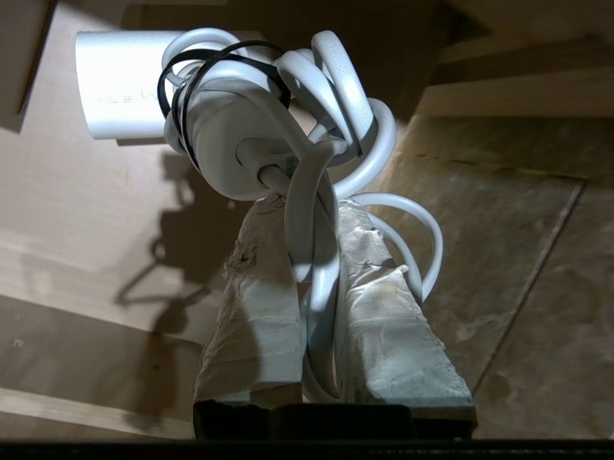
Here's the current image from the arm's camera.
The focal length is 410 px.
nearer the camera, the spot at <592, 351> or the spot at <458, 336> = The spot at <592, 351>
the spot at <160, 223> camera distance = 41 cm
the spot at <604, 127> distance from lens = 28 cm
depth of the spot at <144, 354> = 39 cm
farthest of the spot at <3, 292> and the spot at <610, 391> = The spot at <3, 292>
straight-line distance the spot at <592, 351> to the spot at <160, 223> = 36 cm
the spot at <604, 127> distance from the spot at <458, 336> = 18 cm
